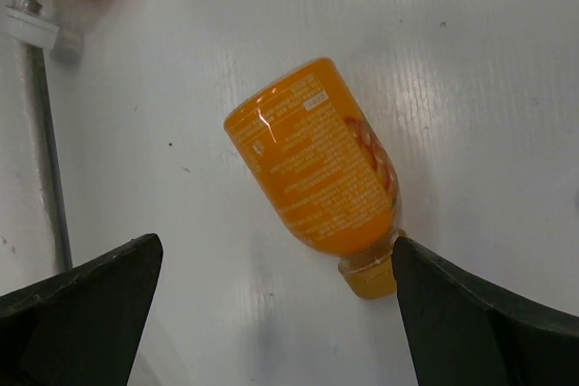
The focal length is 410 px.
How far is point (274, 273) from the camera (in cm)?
25.7
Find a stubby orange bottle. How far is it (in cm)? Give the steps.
Pixel: (317, 171)
Edge pixels: (282, 220), (387, 154)
Span in the image = sqrt((387 - 282)**2 + (220 - 154)**2) = 124 px
Real span ~ 5.9 cm
Depth = focal length * real span / span in the image = 410 * 5.9 / 124 = 19.5 cm
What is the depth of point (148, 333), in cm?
28.8
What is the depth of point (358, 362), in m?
0.24
